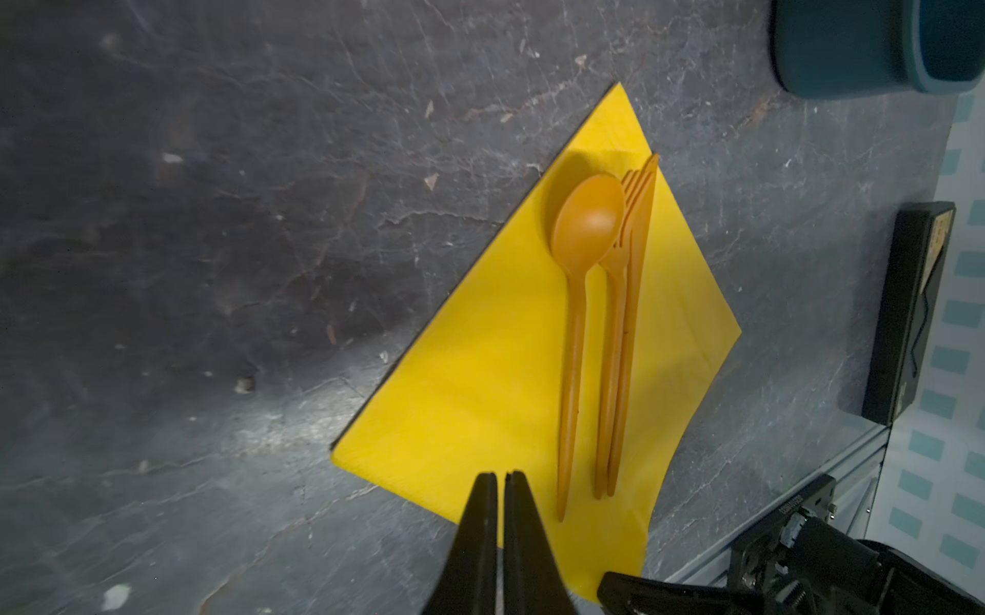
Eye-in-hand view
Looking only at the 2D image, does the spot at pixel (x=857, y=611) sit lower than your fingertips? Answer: Yes.
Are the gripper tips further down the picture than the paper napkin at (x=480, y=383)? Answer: Yes.
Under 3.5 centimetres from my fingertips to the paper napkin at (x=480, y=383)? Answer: No.
